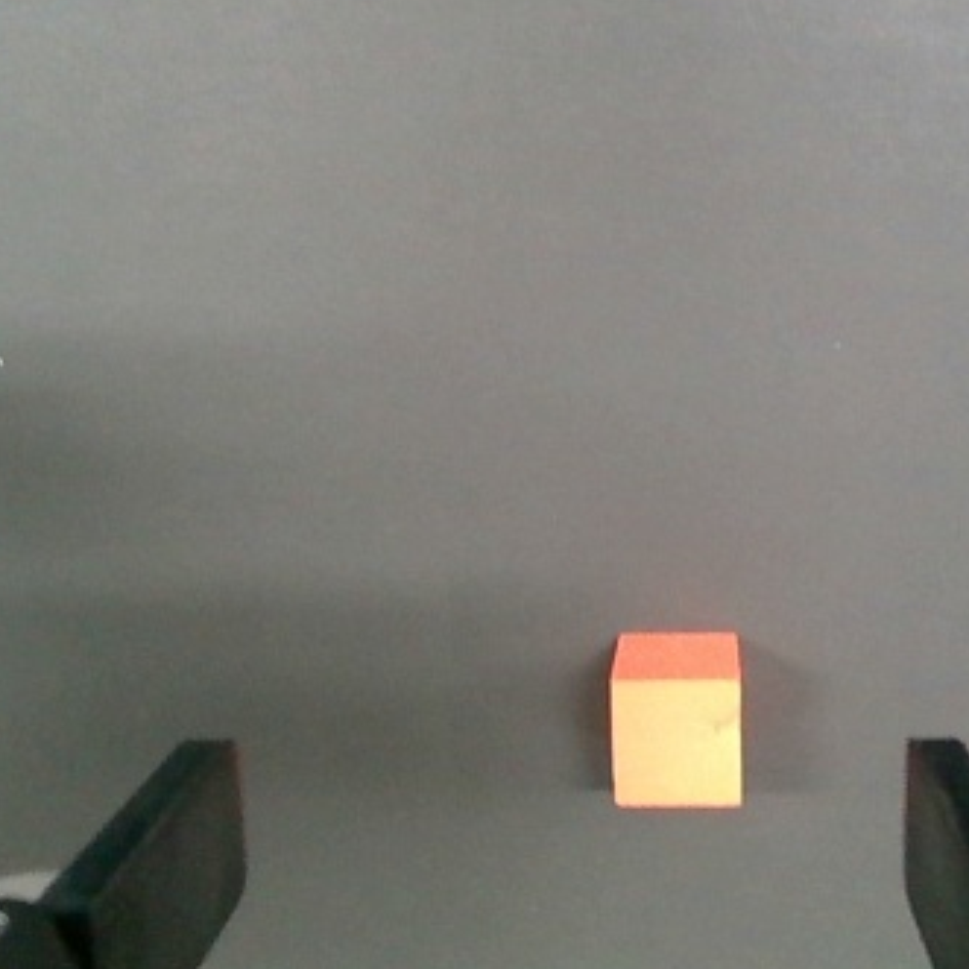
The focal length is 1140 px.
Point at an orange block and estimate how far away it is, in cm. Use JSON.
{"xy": [671, 680], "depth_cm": 53.3}
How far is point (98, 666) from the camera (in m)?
0.611
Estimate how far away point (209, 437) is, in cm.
58.9
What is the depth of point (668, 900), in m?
0.609
